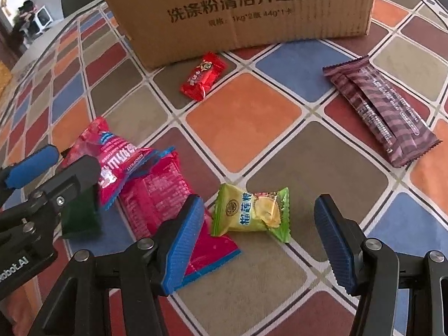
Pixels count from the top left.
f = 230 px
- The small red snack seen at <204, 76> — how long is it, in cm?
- approx. 4.1cm
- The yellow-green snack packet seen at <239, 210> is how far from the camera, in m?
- approx. 0.113m
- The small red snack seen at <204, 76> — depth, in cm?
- approx. 18.0cm
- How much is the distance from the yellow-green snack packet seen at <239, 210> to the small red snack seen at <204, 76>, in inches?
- approx. 4.5in
